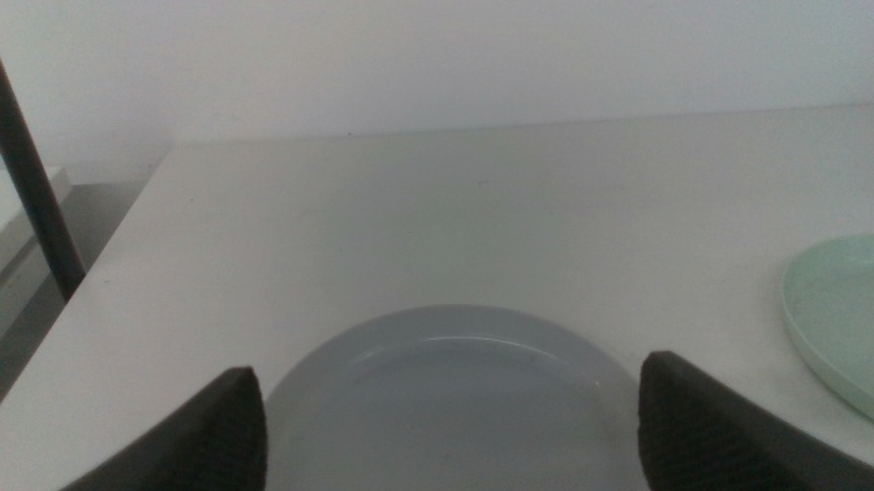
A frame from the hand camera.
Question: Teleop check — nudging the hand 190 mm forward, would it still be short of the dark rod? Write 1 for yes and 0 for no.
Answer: 1

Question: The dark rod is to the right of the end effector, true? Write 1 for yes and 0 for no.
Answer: 0

